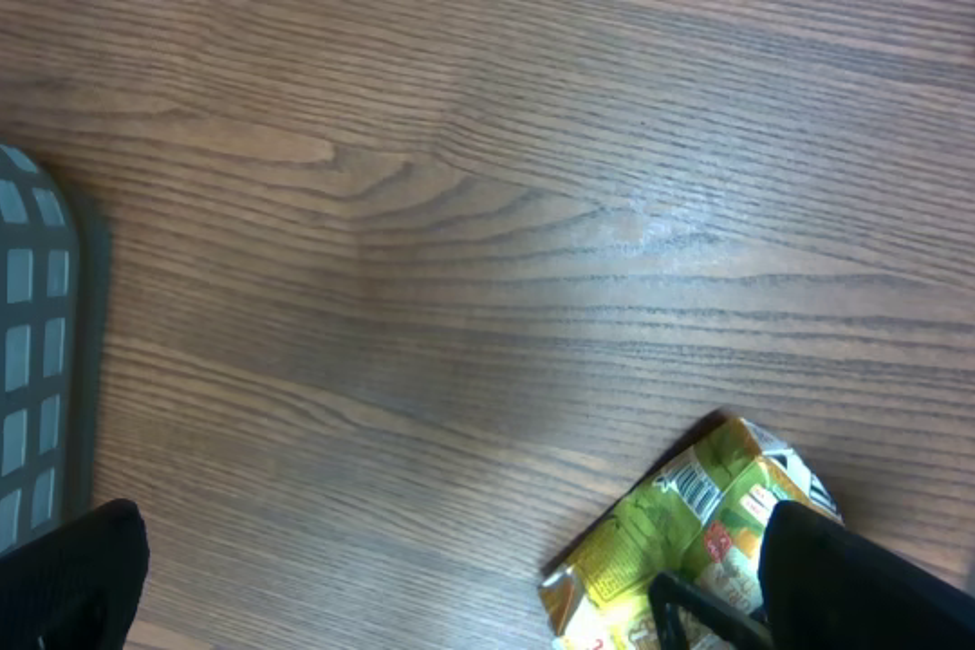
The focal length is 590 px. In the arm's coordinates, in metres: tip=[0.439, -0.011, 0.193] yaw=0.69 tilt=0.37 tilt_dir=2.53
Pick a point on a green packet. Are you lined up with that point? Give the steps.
Green packet: pixel (683, 526)
Where the gripper would land: (481, 353)
Error right in the picture ≈ 0.091 m
Error up in the picture ≈ -0.070 m
Picture right, in the arm's axes = (cos(yaw), sin(yaw)) = (cos(0.69), sin(0.69)) = (0.771, 0.637)
Picture up, in the arm's axes = (-sin(yaw), cos(yaw)) = (-0.637, 0.771)
Move = error right · picture right + error up · picture up = 0.091 · (0.771, 0.637) + (-0.070) · (-0.637, 0.771) = (0.115, 0.004) m
Goal = tip + move = (0.439, -0.011) + (0.115, 0.004) = (0.554, -0.007) m
Length of the move = √(0.115² + 0.004²) = 0.115 m
Lined up (within 0.02 m)? 0.115 ≥ 0.02, so no
